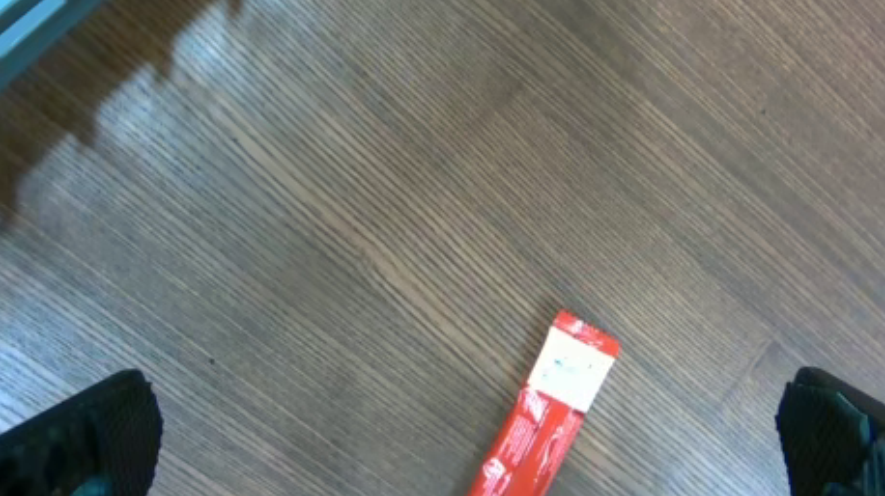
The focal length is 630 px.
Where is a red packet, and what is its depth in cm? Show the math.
Location: (576, 358)
Edges: (509, 419), (568, 448)
Span in the image = √((568 - 509)² + (448 - 419)²) = 66 px
True span ≈ 2.8 cm
Depth = focal length · true span / span in the image = 630 · 2.8 / 66 = 26.7 cm
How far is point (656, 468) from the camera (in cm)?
27.1
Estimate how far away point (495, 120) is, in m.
0.262
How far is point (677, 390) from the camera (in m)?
0.274
